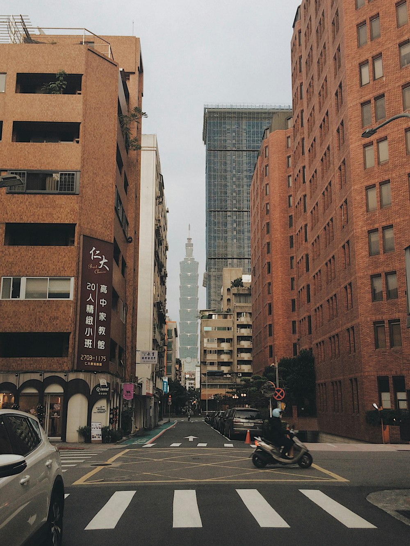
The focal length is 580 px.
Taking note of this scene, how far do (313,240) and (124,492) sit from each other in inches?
1780

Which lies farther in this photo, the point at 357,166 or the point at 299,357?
the point at 299,357

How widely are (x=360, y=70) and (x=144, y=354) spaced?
31038 millimetres

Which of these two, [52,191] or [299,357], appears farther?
[299,357]

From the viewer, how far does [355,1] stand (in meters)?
42.7

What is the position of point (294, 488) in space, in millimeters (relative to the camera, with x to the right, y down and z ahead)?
(1887, 4532, 12234)

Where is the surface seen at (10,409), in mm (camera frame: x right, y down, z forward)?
(-2192, 1540, 6559)

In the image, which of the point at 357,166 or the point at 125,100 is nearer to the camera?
the point at 357,166

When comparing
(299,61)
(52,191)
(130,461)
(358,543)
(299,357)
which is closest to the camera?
(358,543)

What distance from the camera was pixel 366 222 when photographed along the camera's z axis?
38.6m

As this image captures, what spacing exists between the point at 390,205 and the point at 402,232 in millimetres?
2195

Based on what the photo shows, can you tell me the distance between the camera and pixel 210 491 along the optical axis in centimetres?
1182

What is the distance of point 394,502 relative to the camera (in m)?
10.7

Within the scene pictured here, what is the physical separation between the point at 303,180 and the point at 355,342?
32.6m

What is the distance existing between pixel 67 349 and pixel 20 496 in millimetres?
29454

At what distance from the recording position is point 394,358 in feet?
117

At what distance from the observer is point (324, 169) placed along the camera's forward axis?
5059 centimetres

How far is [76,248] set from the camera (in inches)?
1329

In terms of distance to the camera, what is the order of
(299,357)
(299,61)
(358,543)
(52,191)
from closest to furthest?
(358,543), (52,191), (299,357), (299,61)

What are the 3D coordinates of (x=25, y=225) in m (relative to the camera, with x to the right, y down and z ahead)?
(-10.97, -2.88, 35.59)

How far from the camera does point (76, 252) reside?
33.7 metres

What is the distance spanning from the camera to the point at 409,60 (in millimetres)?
38000

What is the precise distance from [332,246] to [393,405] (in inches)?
592
